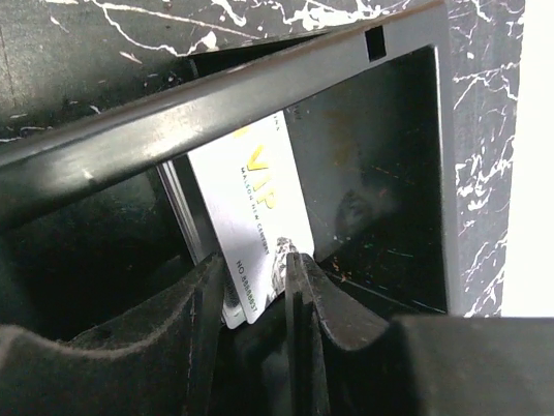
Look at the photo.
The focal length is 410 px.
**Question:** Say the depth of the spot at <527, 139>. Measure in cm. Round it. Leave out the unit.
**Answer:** 37

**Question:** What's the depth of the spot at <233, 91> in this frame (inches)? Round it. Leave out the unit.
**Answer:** 3

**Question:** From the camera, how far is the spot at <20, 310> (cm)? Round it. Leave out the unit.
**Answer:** 13

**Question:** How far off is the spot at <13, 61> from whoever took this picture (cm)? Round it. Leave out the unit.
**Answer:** 11

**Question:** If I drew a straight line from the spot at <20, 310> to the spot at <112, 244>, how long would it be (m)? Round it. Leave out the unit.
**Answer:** 0.03

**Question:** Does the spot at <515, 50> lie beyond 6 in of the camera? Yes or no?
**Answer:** Yes

